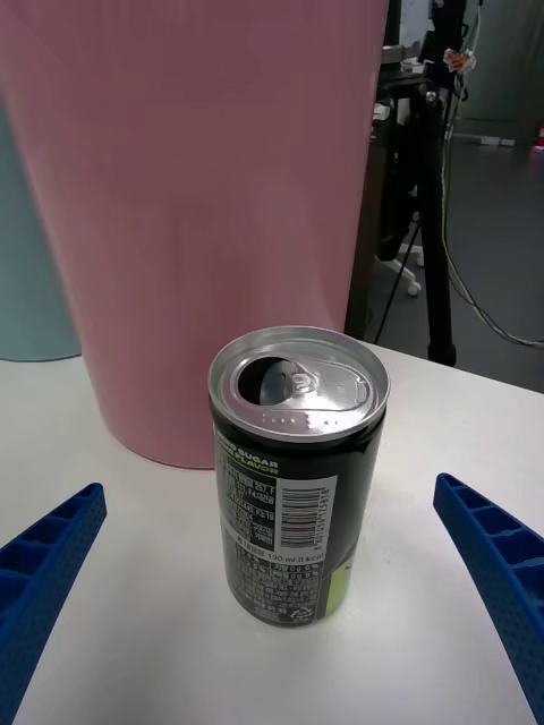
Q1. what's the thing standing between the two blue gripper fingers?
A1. an opened drink can

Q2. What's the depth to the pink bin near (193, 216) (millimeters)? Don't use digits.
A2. one hundred fifty-one millimetres

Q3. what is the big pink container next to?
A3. it's next to a black drink can, with a light blue container on its other side.

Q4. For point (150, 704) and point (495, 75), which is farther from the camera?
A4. point (495, 75)

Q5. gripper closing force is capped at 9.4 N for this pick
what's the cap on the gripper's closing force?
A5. 9.4 N

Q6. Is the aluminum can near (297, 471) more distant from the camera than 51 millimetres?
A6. yes

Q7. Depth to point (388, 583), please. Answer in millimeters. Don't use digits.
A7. one hundred eighty-two millimetres

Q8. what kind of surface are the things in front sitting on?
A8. they're on a smooth white tabletop.

